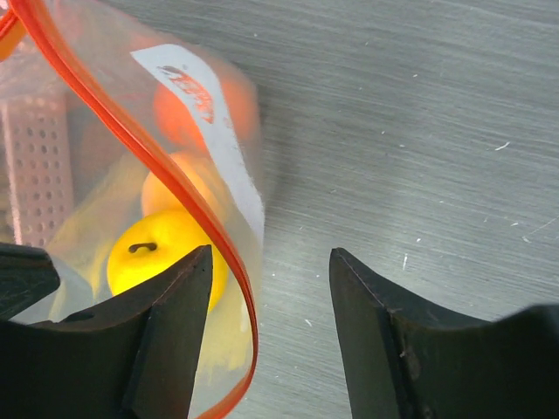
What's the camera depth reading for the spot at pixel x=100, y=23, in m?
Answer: 0.346
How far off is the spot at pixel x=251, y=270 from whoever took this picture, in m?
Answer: 0.354
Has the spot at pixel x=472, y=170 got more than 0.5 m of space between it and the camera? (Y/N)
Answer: N
